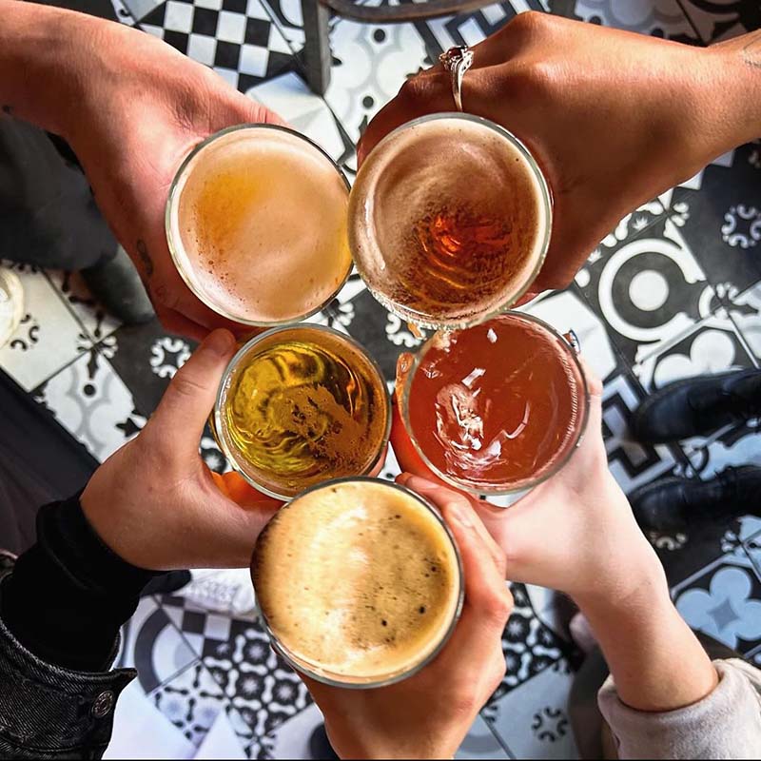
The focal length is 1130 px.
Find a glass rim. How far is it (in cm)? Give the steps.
Position in the image: (544, 237)
Edge pixels: (434, 328), (495, 123)
Apparent size = sqrt((495 - 434)^2 + (328 - 123)^2) = 214 px
True size ≈ 8.5 cm
Distance from the camera = focal length * true size / apparent size = 1130 * 8.5 / 214 = 44.9 cm
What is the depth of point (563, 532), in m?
0.55
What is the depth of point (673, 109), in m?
0.48
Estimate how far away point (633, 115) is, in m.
0.47
